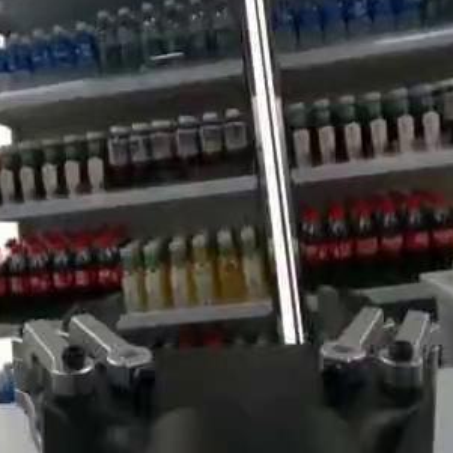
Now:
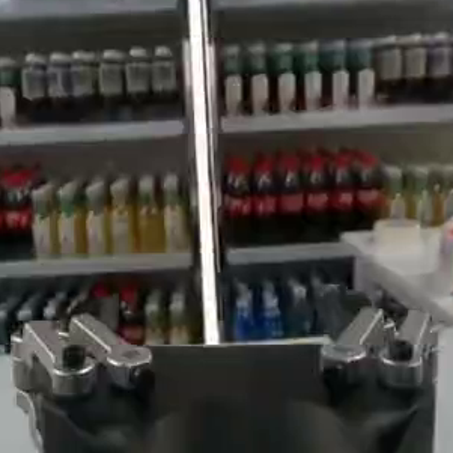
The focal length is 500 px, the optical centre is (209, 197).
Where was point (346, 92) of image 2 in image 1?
[413, 136]
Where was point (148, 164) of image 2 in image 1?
[225, 219]
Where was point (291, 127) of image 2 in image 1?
[360, 173]
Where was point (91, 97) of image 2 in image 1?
[169, 159]
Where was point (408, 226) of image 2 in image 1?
out of view
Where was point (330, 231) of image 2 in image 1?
[408, 272]
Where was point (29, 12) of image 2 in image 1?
[113, 89]
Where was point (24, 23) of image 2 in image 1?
[108, 99]
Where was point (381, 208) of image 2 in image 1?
out of view
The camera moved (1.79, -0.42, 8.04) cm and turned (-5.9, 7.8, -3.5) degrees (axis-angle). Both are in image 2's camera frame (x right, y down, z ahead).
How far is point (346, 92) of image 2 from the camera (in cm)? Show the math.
Match in image 1: (413, 136)
Lens distortion: small
Corrected for the turn = (413, 136) rotated by (5.9, -7.8, 3.5) degrees = (345, 97)
Disparity in y = 97 − 92 = 5 px, too small to triangulate
Estimated depth ≈ 138.7 cm
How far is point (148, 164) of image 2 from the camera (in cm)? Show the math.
Match in image 1: (225, 219)
Lens distortion: small
Corrected for the turn = (225, 219) rotated by (5.9, -7.8, 3.5) degrees = (157, 166)
Disparity in x = 157 − 148 = 9 px, too small to triangulate
Estimated depth ≈ 170.2 cm
